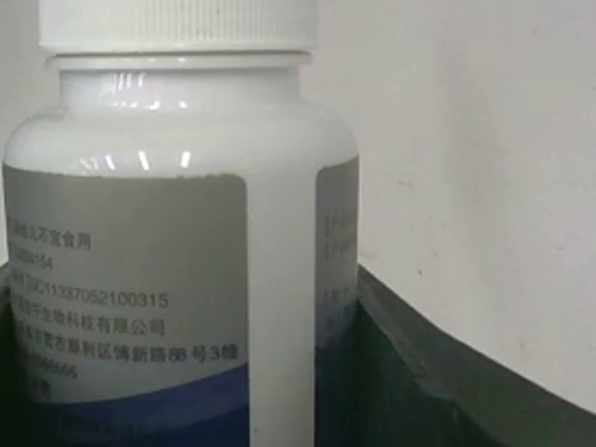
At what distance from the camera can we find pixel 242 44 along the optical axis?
0.101 metres

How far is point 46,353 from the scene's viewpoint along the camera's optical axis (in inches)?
4.17

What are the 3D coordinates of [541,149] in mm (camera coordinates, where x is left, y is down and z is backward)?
(-112, -35, -406)

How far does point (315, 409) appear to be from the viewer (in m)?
0.112

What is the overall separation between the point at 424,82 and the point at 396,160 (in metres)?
0.048

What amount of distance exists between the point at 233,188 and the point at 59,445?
0.135 ft

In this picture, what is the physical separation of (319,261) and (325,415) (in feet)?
0.070

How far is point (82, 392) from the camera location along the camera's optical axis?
103mm

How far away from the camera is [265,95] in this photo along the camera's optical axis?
10.6cm

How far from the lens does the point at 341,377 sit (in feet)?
0.382

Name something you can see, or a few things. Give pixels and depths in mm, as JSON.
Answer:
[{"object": "bottle", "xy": [177, 308], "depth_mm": 100}]

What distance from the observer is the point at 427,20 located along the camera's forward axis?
0.431 m

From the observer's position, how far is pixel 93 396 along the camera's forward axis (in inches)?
4.04

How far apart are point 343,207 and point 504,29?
1.154ft

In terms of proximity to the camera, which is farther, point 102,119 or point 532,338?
point 532,338

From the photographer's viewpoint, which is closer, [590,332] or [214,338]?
[214,338]

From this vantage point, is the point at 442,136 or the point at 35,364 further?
the point at 442,136

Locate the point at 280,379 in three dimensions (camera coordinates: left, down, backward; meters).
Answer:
(0.002, 0.019, -0.107)
